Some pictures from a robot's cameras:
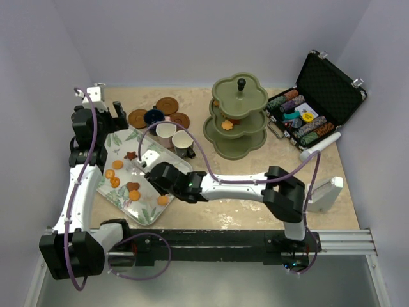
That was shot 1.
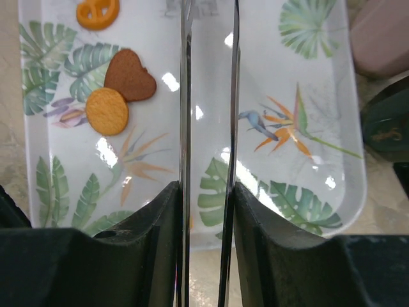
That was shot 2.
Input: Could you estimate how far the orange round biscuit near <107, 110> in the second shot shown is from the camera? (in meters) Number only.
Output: 0.228
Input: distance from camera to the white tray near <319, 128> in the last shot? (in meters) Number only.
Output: 0.247
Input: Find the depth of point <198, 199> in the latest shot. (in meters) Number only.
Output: 0.239
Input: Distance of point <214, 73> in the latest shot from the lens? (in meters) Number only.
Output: 0.244
